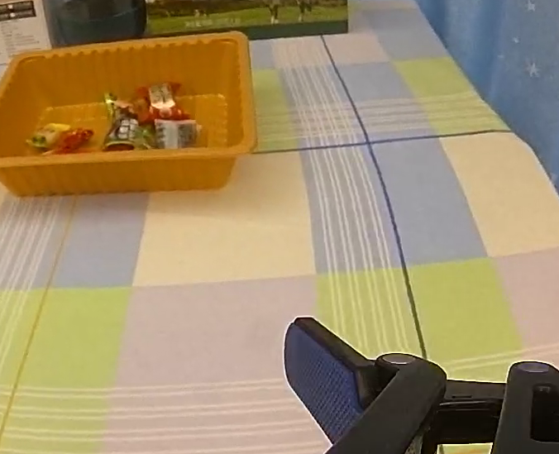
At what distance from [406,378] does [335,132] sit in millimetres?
570

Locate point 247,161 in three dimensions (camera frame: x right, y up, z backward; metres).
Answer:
(-0.031, 0.064, -0.613)

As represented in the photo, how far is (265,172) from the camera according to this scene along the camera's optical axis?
0.601 m

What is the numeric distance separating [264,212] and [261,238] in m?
0.034

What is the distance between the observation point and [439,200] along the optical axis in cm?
56.5

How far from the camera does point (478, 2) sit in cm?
95.1

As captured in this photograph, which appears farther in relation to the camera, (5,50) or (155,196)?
(5,50)

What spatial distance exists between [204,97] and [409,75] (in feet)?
0.835

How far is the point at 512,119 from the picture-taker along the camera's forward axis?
1.082 metres

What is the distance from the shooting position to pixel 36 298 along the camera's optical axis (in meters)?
0.475

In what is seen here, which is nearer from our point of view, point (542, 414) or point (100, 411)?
point (542, 414)

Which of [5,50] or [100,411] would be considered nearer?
[100,411]

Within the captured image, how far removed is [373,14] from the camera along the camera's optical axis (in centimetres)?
88.8

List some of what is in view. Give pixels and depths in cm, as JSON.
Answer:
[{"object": "snacks", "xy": [131, 129], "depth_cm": 61.2}]

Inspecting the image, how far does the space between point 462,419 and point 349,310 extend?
1.250 ft

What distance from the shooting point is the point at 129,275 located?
19.65 inches

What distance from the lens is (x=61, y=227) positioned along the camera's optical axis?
541mm

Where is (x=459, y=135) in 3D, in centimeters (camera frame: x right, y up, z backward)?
(19.5, 9.3, -63.9)
